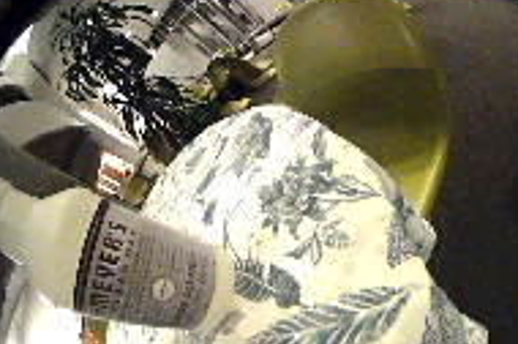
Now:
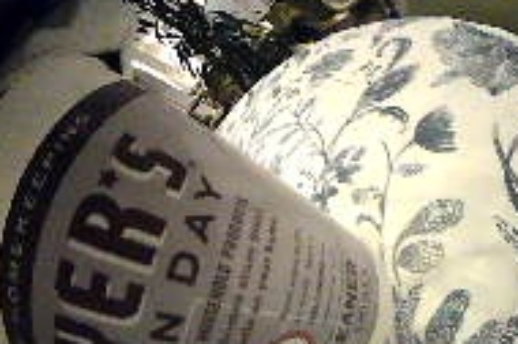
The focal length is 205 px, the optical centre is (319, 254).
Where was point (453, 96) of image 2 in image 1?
[222, 186]
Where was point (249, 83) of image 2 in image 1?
[184, 146]
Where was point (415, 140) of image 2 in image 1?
[202, 220]
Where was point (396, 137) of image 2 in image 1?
[198, 219]
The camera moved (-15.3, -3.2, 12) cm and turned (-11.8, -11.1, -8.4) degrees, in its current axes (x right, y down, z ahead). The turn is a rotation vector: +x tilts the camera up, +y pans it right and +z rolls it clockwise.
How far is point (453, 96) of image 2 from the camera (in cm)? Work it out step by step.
Same point in image 1: (222, 186)
Lens distortion: too large to triangulate
Depth by eye ≈ 10.5 cm
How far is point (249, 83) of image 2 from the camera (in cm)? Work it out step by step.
Same point in image 1: (184, 146)
Lens distortion: too large to triangulate
Depth by eye ≈ 108.5 cm
